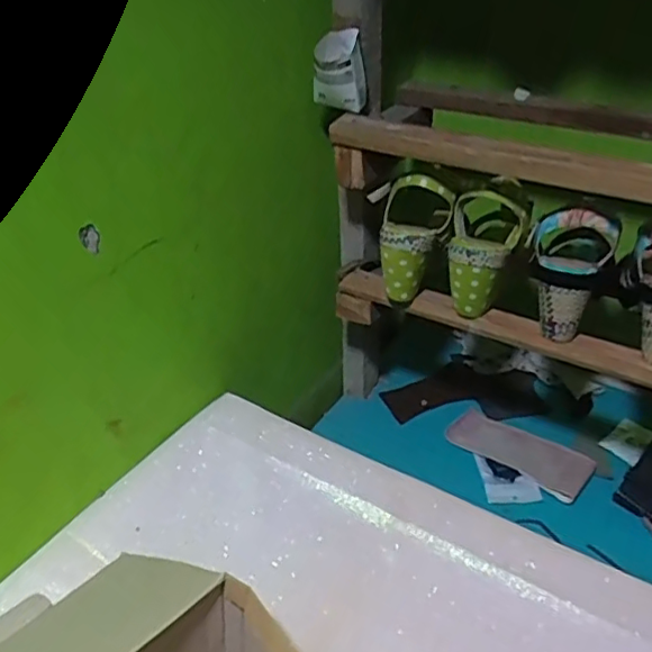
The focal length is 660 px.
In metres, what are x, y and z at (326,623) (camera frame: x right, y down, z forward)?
(0.000, 0.255, 0.568)

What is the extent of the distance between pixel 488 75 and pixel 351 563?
56.8 centimetres

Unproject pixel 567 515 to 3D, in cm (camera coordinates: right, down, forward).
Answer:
(29.3, 23.0, 80.4)

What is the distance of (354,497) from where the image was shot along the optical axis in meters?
0.661

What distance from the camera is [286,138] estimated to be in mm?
736

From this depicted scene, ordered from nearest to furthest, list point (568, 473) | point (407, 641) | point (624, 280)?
point (407, 641) → point (624, 280) → point (568, 473)

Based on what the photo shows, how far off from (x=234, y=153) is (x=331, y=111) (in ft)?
0.373

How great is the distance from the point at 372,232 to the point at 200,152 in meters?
0.247

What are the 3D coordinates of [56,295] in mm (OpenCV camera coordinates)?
(-226, -26, 555)

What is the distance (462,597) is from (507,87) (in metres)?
0.533

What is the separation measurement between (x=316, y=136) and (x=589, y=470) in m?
0.541

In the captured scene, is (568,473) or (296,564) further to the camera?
(568,473)

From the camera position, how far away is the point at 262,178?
735mm

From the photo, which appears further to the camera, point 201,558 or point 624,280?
point 624,280

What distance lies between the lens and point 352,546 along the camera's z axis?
622 mm

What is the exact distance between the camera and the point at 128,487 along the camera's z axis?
679 millimetres

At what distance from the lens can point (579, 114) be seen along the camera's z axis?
62.2 centimetres

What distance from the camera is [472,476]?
2.850 ft

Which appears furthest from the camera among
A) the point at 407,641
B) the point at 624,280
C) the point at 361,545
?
the point at 624,280

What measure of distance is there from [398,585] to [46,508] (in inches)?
12.97

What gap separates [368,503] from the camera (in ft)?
2.156

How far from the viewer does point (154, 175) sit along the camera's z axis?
0.615 metres

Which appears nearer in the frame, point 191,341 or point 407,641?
point 407,641
